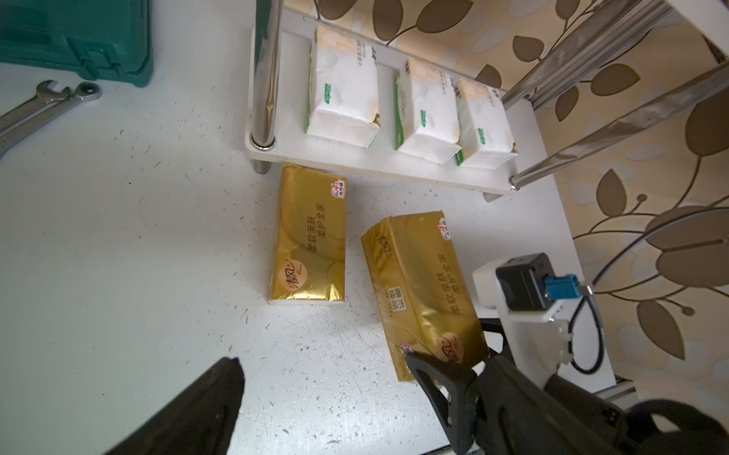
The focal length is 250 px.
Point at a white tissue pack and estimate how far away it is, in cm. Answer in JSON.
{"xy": [343, 119], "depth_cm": 31.5}
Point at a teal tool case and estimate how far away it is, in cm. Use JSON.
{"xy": [87, 36], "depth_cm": 27.6}
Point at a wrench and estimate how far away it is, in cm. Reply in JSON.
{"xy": [87, 92], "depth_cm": 31.2}
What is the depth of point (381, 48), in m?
0.57
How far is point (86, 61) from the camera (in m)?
0.29
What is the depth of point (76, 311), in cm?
25.5
